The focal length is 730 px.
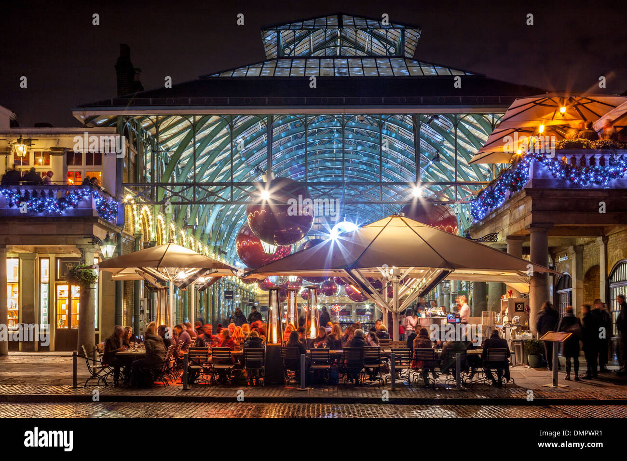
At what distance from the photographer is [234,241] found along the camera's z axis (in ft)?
179

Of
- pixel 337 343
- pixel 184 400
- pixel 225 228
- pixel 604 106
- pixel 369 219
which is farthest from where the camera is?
pixel 369 219

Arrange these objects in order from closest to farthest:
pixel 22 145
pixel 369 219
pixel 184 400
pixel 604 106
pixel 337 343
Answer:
pixel 184 400, pixel 337 343, pixel 604 106, pixel 22 145, pixel 369 219

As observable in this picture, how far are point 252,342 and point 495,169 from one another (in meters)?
17.1

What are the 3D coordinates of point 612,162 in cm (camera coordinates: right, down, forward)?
(786, -178, 1912)

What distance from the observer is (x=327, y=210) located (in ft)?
84.8

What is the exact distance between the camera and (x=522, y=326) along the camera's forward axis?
21.8m

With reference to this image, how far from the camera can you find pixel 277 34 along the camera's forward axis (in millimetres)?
35031

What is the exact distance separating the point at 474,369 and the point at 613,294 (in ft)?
23.7

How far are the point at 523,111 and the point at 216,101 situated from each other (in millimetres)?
11822

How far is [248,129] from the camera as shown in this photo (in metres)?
34.2

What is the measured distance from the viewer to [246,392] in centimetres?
1523

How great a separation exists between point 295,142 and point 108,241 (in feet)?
56.8

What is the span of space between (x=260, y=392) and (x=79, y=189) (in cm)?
1245

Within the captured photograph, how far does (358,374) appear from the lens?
17.3 meters

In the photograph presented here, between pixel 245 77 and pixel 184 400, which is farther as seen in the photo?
pixel 245 77

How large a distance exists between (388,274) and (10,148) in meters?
17.7

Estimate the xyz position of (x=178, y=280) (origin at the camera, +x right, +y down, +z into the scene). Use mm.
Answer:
(-3662, 1351, 19719)

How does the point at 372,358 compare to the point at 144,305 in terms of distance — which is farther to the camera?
the point at 144,305

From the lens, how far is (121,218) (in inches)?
1089

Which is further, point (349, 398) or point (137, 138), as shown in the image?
point (137, 138)

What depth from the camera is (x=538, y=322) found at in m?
18.9

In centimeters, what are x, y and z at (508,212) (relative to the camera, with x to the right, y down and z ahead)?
(604, -56, 2262)
